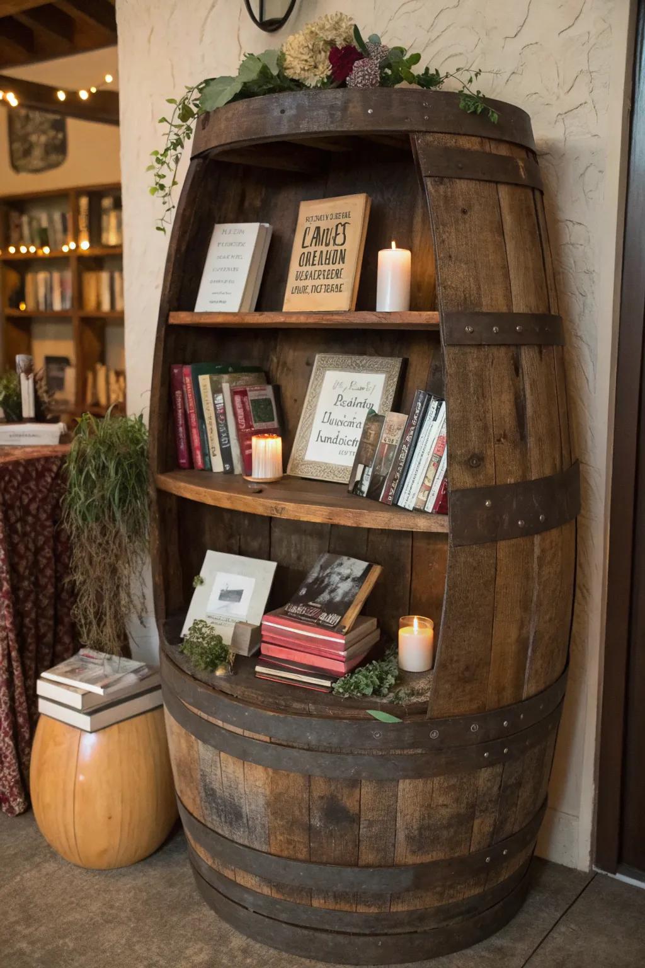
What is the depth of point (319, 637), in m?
1.890
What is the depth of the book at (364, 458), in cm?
188.6
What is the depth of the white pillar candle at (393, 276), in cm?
180.1
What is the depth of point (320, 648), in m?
1.893
